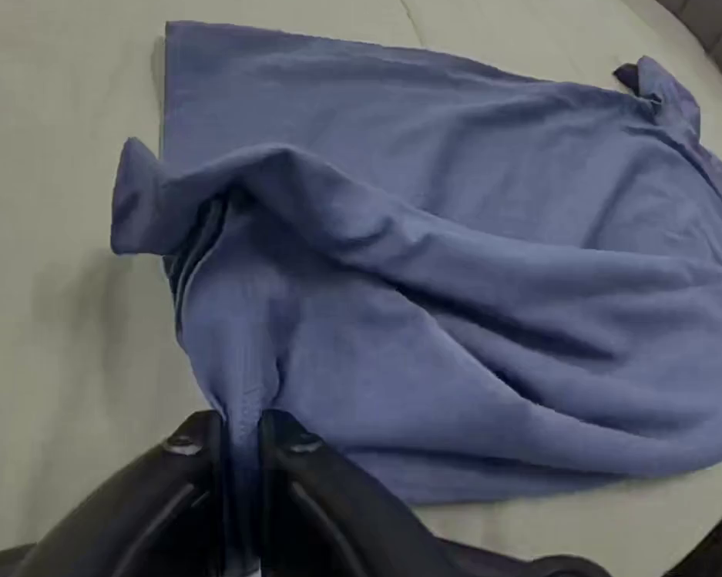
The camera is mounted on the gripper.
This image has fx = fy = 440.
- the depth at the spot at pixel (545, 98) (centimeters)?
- About 28.7 centimetres.
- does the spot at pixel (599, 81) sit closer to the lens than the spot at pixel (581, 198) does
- Nope.
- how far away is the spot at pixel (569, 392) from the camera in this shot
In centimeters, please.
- About 18.4 centimetres.
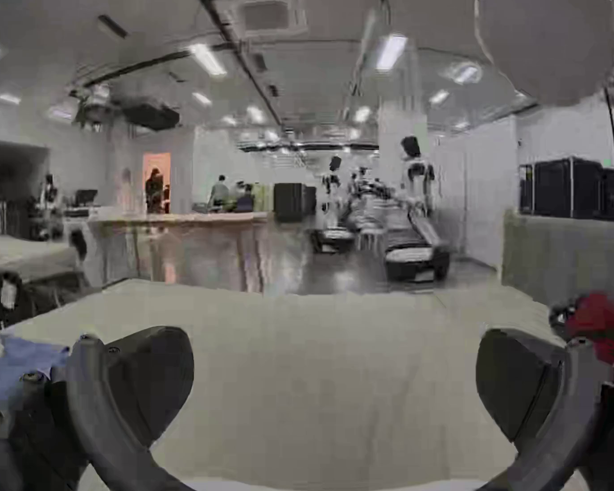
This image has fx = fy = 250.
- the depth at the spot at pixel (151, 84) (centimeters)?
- About 598.9 centimetres.
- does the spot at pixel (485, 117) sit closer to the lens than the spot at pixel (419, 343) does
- Nope.
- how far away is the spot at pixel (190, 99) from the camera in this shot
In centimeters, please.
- About 712.6 centimetres.
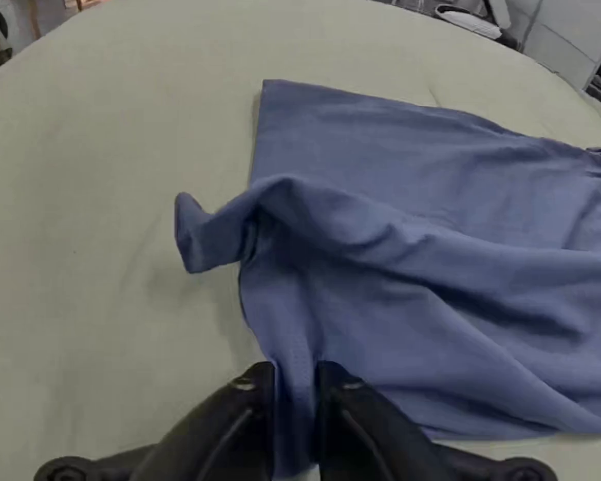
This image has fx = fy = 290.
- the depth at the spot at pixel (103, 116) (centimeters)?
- About 20.7 centimetres.
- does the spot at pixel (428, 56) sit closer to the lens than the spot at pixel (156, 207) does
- Nope.
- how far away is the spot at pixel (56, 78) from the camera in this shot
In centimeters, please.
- About 26.7 centimetres.
